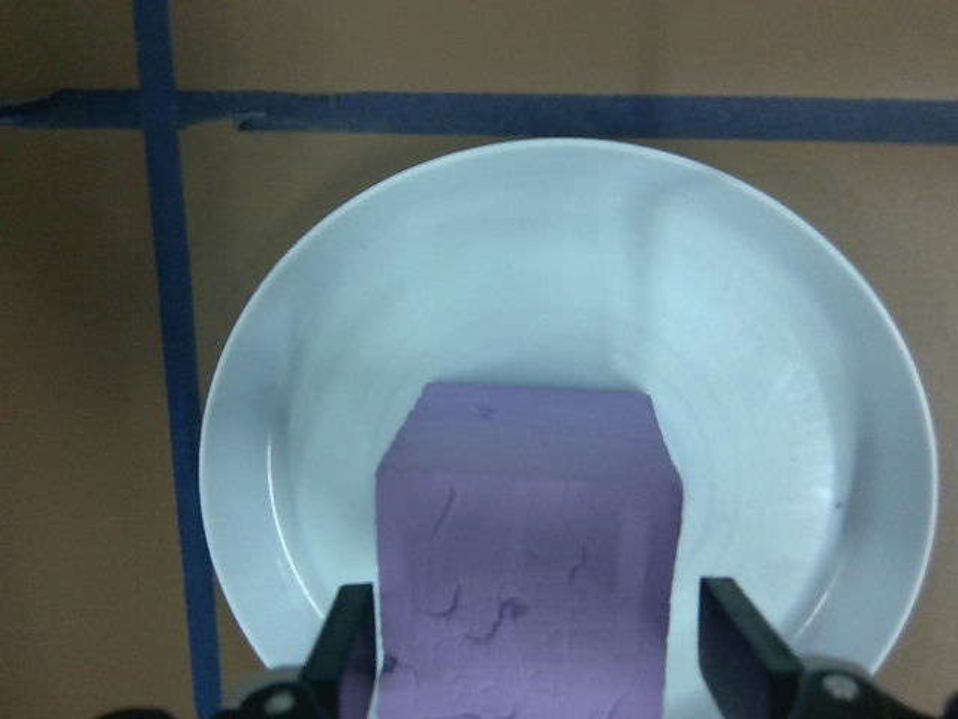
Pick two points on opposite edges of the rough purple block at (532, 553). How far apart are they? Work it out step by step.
True size ≈ 5.7 cm
Opposite edges: (378, 550), (674, 556)
Size in the image = sqrt((674 - 378)^2 + (556 - 550)^2) = 296 px
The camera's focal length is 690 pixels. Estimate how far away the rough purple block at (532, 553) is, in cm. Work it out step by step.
Distance = focal length * true size / size in the image = 690 * 5.7 / 296 = 13.3 cm
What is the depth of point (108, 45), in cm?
18.0
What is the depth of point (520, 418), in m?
0.16
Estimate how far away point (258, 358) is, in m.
0.19
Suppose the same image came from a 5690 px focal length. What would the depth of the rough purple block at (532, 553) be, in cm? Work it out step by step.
Distance = focal length * true size / size in the image = 5690 * 5.7 / 296 = 109.6 cm
